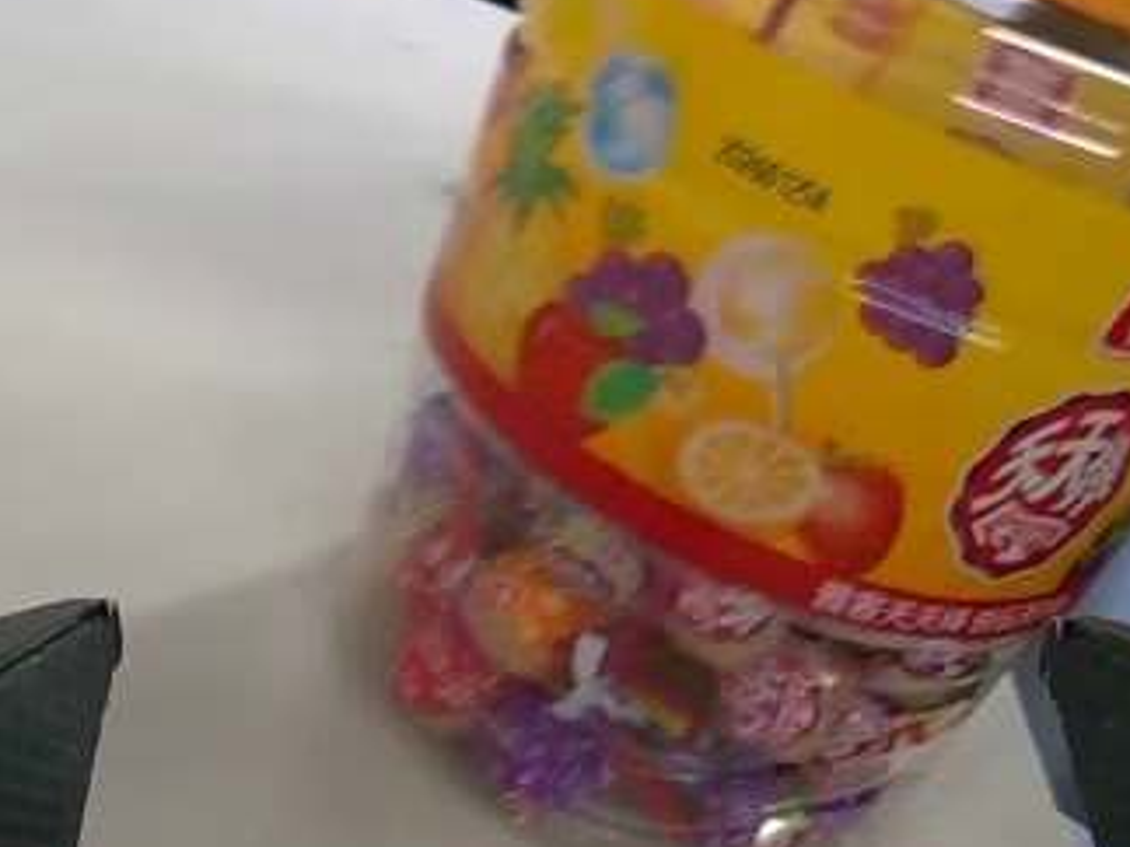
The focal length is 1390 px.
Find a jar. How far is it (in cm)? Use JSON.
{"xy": [858, 271], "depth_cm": 18.8}
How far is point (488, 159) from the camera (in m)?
0.23
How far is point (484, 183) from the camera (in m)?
0.23
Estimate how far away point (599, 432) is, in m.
0.22
